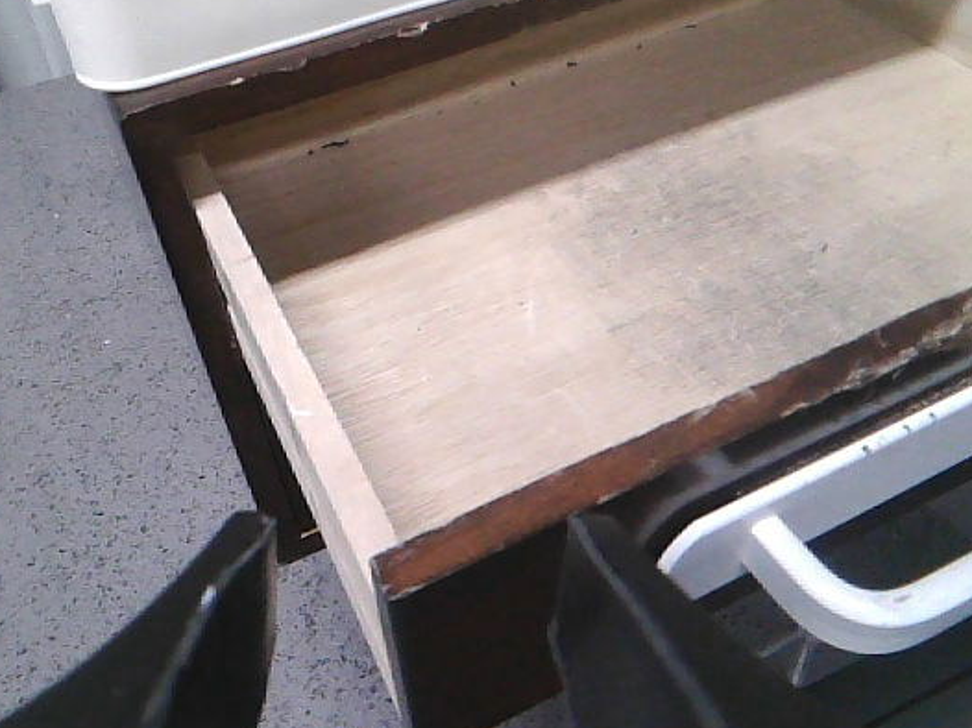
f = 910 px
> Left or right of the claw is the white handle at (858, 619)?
right
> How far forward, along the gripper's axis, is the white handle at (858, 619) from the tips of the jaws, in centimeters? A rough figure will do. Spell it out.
four centimetres
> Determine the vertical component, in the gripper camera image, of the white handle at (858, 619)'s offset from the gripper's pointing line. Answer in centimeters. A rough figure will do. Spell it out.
down four centimetres
